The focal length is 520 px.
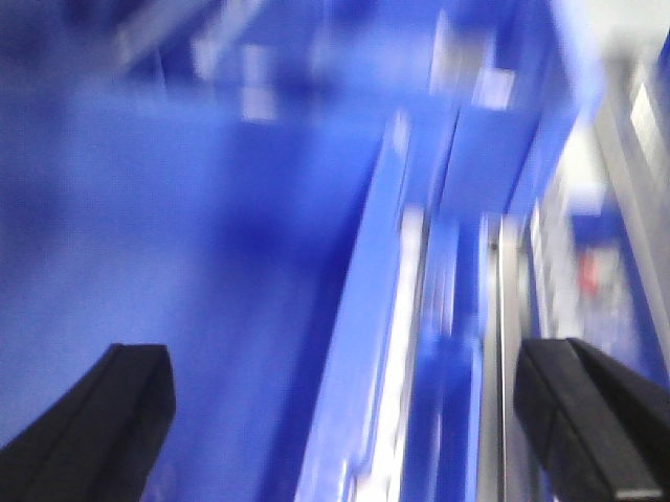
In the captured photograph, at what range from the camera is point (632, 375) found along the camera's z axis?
3.65 inches

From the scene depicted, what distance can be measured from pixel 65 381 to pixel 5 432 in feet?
0.158

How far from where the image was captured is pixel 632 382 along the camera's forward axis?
0.090 m

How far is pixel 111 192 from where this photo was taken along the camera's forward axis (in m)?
0.451

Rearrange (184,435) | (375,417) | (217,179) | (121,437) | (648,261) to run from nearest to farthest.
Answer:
1. (121,437)
2. (375,417)
3. (184,435)
4. (217,179)
5. (648,261)

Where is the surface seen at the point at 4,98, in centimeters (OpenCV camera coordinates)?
(-24.3, -9.9, 38.2)

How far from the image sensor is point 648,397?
8.4cm

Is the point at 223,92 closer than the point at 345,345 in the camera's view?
No

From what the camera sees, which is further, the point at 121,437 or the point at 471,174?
the point at 471,174

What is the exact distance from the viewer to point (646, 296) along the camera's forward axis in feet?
1.585

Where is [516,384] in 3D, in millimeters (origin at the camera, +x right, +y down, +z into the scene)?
(39, 33, 112)

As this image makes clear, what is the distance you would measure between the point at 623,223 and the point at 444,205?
20.4cm

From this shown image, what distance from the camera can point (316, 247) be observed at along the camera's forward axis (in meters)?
0.444

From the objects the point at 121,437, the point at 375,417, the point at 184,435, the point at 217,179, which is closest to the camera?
the point at 121,437

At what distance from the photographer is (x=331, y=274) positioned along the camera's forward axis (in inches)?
17.64

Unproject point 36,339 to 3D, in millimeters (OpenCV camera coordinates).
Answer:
(-236, 84, 411)

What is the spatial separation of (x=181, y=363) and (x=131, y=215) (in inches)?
5.84

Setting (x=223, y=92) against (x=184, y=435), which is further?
(x=223, y=92)

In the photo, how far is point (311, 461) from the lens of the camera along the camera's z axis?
0.182 metres

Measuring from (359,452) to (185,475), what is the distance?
204mm

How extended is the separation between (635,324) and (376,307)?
0.329 m

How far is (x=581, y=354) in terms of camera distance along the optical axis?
0.330 ft

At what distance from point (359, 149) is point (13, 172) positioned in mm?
295
